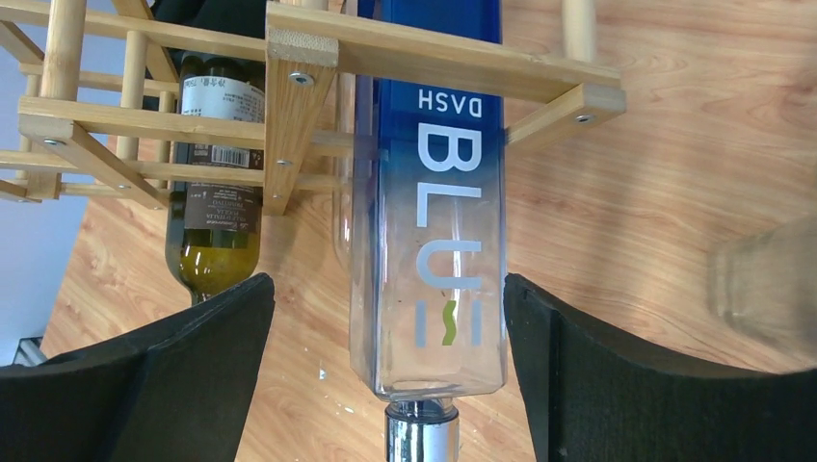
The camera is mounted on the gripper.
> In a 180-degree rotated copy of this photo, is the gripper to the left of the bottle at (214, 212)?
yes
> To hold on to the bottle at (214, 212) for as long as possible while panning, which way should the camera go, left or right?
left
